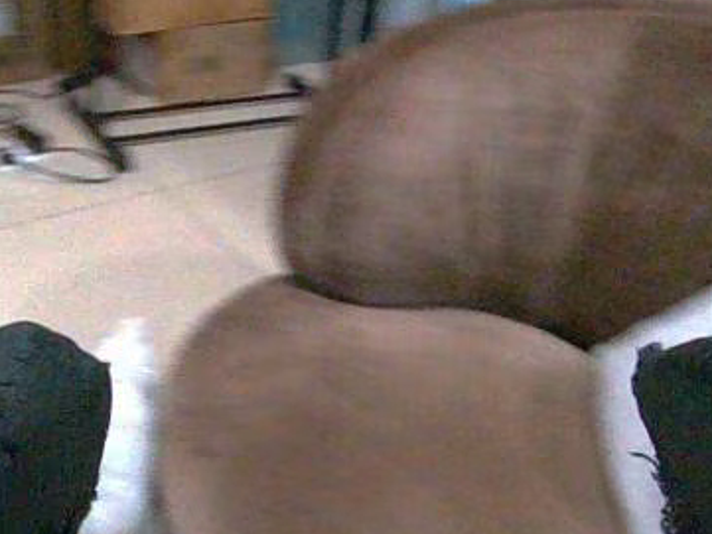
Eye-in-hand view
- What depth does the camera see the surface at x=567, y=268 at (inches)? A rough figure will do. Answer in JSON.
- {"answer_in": 34}
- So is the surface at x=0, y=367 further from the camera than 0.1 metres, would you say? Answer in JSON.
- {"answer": false}
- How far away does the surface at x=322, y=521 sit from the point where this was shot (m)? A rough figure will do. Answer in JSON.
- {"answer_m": 0.61}
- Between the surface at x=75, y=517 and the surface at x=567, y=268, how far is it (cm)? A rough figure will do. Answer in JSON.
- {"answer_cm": 83}
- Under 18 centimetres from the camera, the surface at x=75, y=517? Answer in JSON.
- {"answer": true}
